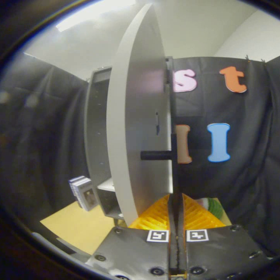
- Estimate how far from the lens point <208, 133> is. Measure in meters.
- 0.765 meters.
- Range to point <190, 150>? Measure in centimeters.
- 82.7 centimeters.
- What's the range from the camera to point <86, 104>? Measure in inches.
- 20.3 inches.
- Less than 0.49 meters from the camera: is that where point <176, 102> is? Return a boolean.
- False
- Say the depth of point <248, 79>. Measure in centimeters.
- 58.4 centimeters.
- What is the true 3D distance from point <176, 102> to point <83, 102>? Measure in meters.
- 0.879 meters.
